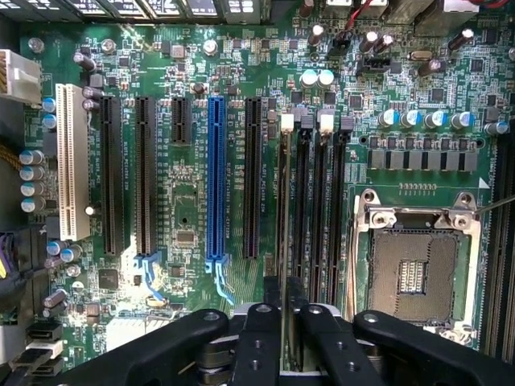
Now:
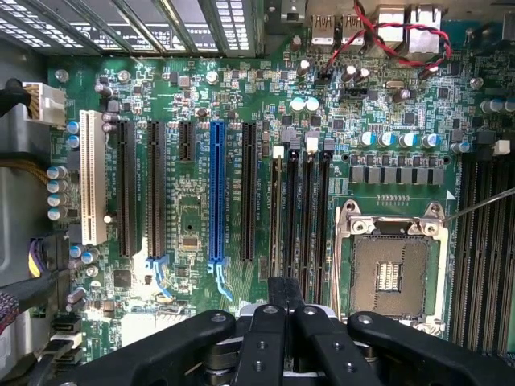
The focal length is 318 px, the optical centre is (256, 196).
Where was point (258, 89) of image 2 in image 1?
[263, 61]
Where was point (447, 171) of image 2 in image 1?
[480, 156]
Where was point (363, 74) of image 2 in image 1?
[386, 41]
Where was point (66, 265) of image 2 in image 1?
[42, 264]
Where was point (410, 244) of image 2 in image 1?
[437, 239]
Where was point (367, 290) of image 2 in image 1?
[387, 292]
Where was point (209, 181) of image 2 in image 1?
[207, 167]
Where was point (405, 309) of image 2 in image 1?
[431, 313]
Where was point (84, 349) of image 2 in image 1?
[65, 359]
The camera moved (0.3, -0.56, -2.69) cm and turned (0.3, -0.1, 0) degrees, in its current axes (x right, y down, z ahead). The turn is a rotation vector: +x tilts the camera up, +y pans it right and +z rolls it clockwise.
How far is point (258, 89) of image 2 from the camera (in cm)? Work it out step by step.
In image 1: (263, 61)
Lens distortion: small
Without the rotation = (263, 61) rotated by (-0.3, 0.1, 0) degrees = (264, 63)
Parallax in y = 63 − 89 = -26 px
Pixels from centre = 63 − 196 = -133 px
Depth = (focal length × move down − pixels from centre × move ahead) ÷ parallax = (318 × (-0.56) − (-133) × (-2.69)) ÷ (-26) = (-178.08 − 357.77) ÷ (-26) = -535.85 ÷ (-26) = 20.6 cm
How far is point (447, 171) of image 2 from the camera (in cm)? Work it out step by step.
In image 1: (480, 156)
Lens distortion: small
Without the rotation = (480, 156) rotated by (-0.3, 0.1, 0) degrees = (481, 158)
Parallax in x = 481 − 447 = 34 px
Pixels from centre = 481 − 256 = 225 px
Depth = (focal length × move right − pixels from centre × move ahead) ÷ parallax = (318 × 0.3 − 225 × (-2.69)) ÷ 34 = (95.4 − (-605.25)) ÷ 34 = 700.65 ÷ 34 = 20.6 cm
